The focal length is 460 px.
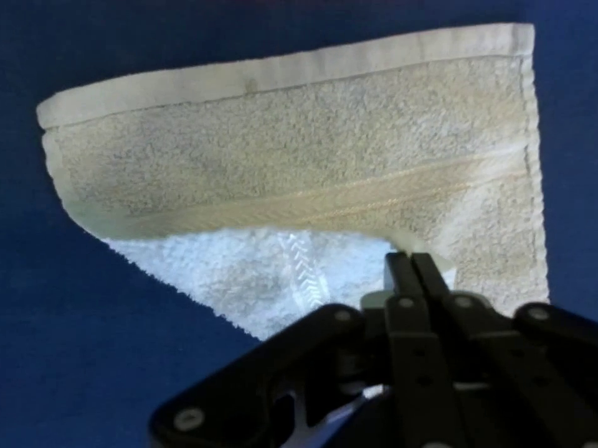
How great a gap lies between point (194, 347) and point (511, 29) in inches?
8.83

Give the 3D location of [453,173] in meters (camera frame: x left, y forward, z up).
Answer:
(-0.078, 0.228, 0.026)

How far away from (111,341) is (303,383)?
16.0 centimetres

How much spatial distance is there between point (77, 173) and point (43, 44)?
56mm

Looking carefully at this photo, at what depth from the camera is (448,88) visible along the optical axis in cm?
22.1

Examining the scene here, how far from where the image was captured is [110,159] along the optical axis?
21.4 cm

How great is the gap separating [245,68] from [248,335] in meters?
0.13

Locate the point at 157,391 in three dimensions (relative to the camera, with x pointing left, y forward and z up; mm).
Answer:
(72, 240, -86)

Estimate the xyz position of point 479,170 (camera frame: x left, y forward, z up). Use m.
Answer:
(-0.092, 0.229, 0.027)

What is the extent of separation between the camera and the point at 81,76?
0.685ft

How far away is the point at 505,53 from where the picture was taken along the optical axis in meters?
0.22

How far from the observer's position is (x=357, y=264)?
224mm

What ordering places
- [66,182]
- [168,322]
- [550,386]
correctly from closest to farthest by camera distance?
[550,386]
[66,182]
[168,322]

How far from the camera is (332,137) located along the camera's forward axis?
220 millimetres

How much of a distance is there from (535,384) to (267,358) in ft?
0.18

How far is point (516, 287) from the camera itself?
0.24 metres

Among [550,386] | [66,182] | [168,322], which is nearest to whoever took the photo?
[550,386]

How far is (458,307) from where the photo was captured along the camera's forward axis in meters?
0.12

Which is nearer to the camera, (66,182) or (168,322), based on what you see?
(66,182)

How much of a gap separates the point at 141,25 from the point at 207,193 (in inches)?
3.09

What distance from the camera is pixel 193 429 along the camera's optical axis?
8.4 cm

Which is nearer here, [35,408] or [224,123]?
[224,123]
